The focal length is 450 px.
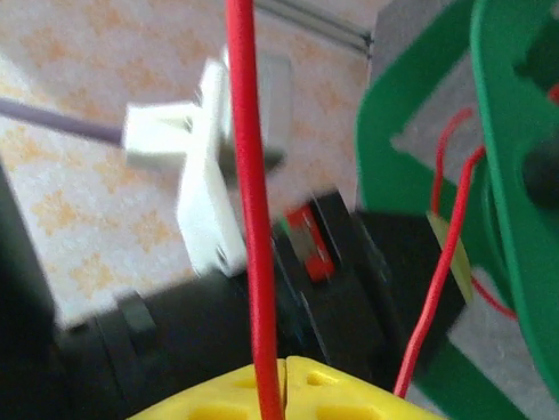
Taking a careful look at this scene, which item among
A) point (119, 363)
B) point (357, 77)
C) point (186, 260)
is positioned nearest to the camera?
point (119, 363)

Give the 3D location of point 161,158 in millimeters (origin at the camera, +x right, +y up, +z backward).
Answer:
(-44, 19, -166)

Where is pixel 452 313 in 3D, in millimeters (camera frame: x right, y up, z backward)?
(60, -36, -153)

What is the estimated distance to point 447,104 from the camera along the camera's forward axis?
0.537m

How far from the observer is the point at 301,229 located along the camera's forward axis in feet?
0.400

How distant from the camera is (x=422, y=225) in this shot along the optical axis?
0.160m

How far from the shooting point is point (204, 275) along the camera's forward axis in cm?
13.8

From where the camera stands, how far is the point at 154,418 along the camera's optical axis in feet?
0.222

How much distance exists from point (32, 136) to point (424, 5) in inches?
22.01

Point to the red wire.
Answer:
[246,172]

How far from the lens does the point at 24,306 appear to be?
8.7cm

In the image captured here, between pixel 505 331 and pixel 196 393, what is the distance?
404 mm

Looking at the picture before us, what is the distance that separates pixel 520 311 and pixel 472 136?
0.409 metres

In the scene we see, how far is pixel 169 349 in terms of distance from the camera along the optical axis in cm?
11.6

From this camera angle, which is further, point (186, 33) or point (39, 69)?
point (186, 33)

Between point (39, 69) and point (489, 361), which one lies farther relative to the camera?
point (39, 69)

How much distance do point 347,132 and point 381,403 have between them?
738 millimetres

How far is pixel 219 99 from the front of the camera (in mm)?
151
